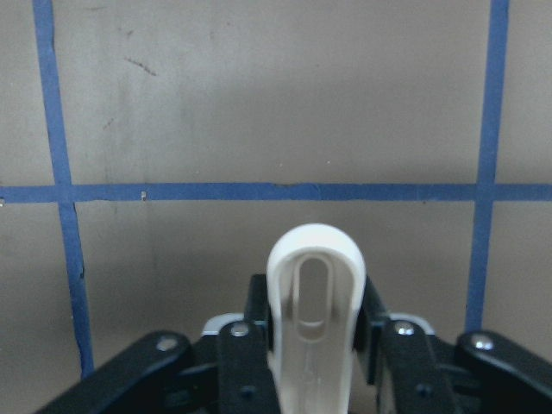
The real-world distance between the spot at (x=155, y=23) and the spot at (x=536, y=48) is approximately 19.8 cm.
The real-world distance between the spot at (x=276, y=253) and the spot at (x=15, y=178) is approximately 17.9 cm.
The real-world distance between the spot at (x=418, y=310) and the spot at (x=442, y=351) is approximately 13.3 cm.
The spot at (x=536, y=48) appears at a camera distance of 20.5 cm.
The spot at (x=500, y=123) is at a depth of 21.2 cm.
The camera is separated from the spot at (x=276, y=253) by 13.3 cm.
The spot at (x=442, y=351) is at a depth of 10.6 cm.
